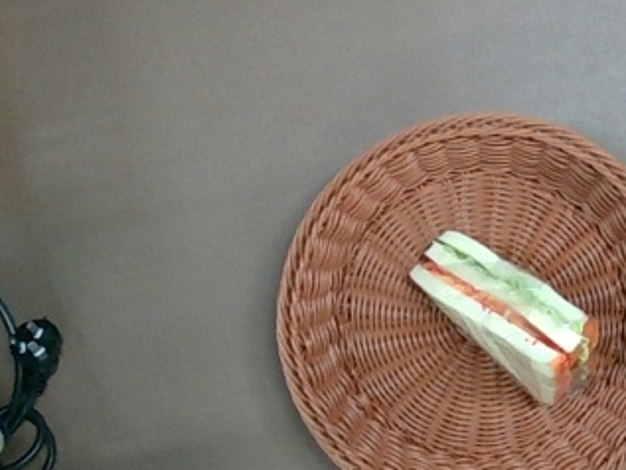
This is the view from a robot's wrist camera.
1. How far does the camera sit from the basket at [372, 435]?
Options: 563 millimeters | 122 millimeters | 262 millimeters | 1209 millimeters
563 millimeters
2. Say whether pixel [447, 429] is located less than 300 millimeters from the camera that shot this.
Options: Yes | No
No
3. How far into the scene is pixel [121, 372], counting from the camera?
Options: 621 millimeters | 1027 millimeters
621 millimeters
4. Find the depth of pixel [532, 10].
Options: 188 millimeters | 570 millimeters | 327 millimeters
570 millimeters
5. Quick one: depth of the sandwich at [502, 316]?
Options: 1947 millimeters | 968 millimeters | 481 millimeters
481 millimeters
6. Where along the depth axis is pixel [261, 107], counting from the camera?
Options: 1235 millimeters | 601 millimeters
601 millimeters
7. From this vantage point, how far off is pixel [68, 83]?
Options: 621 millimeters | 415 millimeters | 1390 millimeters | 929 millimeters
621 millimeters
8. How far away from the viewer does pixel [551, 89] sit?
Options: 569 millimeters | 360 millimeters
569 millimeters
